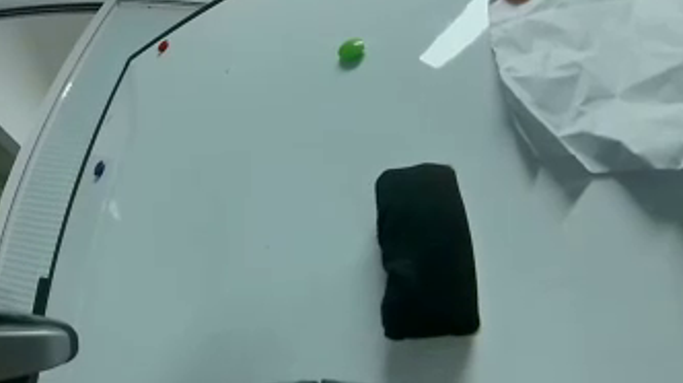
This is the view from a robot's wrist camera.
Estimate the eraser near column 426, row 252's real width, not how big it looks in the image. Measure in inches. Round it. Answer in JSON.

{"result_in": 2}

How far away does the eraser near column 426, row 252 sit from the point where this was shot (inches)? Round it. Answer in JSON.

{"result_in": 7}

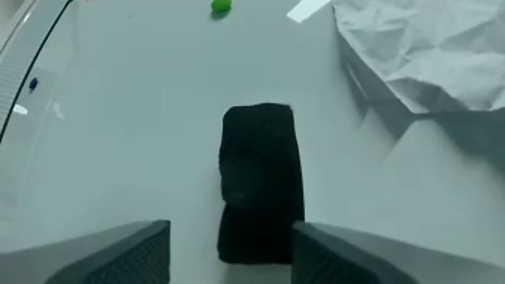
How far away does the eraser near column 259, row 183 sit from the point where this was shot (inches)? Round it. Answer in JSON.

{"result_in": 5}

